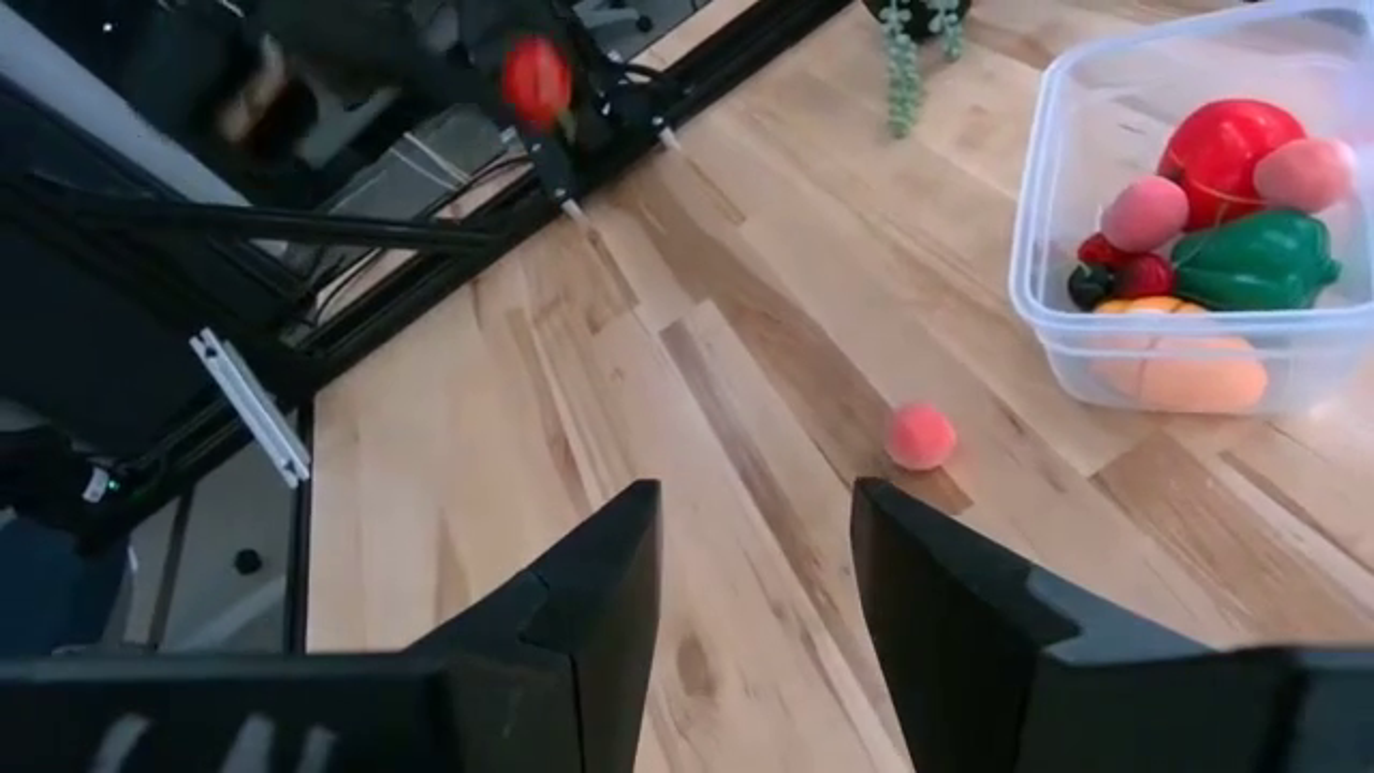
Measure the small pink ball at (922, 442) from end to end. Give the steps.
Actual span ≈ 3.3 cm
Edges: (922, 402), (922, 471)
Apparent span = 471 − 402 = 69 px
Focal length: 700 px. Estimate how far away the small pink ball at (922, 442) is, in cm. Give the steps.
Depth = focal length × actual span ÷ apparent span = 700 × 3.3 ÷ 69 = 33.5 cm
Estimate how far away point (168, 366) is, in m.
0.691
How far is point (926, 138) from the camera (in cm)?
48.1
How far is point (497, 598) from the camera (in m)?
0.068
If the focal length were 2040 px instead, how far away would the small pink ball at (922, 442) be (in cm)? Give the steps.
Depth = focal length × actual span ÷ apparent span = 2040 × 3.3 ÷ 69 = 97.6 cm
